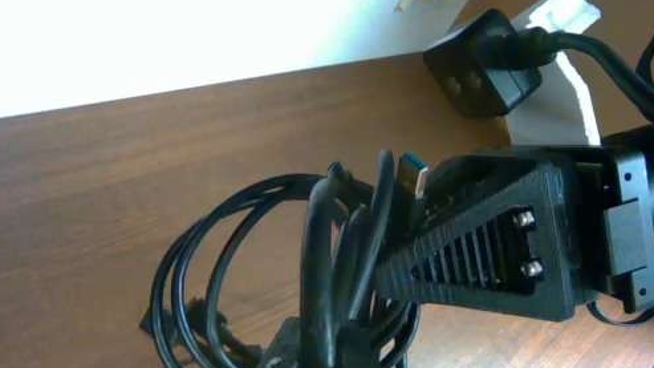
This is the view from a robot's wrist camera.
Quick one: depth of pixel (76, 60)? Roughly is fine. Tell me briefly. In this image, the depth of pixel (76, 60) is roughly 59 cm.
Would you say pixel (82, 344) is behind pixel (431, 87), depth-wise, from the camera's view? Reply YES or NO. NO
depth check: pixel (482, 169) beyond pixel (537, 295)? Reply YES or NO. YES
